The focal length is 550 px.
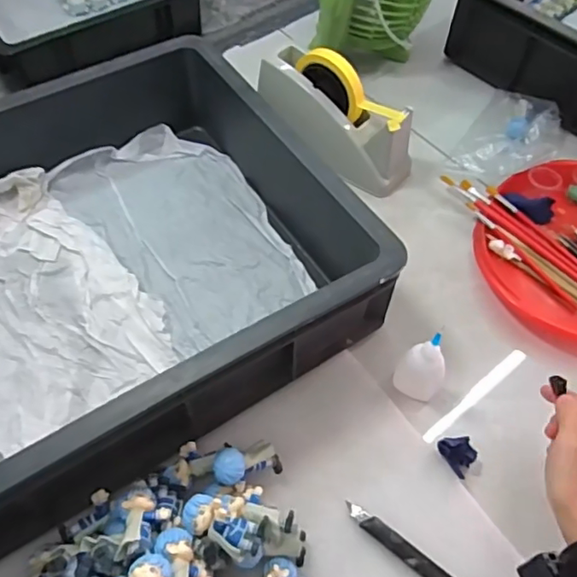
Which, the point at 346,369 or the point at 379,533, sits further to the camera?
the point at 346,369

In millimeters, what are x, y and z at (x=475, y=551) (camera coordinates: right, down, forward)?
(156, 219, 468)

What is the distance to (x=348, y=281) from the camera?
1.540 feet

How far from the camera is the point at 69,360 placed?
546mm

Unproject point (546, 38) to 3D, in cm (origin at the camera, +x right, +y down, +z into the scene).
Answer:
(33.0, -31.9, 70.1)

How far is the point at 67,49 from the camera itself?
728mm

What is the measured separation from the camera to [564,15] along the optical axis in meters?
0.859

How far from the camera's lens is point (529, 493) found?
47.8cm

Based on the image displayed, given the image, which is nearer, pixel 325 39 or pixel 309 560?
pixel 309 560

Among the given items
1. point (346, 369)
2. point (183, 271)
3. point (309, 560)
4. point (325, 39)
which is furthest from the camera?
point (325, 39)

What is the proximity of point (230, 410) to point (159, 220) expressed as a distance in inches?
10.12

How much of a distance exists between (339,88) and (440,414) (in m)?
0.392

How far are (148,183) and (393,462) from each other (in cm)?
42.9

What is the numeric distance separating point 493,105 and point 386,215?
26.1cm

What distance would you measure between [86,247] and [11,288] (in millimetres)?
88

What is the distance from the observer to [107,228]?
63.6 centimetres

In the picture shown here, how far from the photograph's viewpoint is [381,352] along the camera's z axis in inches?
22.25

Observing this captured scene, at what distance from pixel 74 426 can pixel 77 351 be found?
167 millimetres

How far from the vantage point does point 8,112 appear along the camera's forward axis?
59.0cm

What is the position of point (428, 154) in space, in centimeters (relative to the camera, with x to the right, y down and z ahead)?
(18.6, -17.8, 73.0)

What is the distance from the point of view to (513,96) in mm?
775

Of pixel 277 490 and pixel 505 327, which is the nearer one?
pixel 277 490

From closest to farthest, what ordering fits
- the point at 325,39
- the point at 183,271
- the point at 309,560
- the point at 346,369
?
the point at 309,560 < the point at 346,369 < the point at 183,271 < the point at 325,39
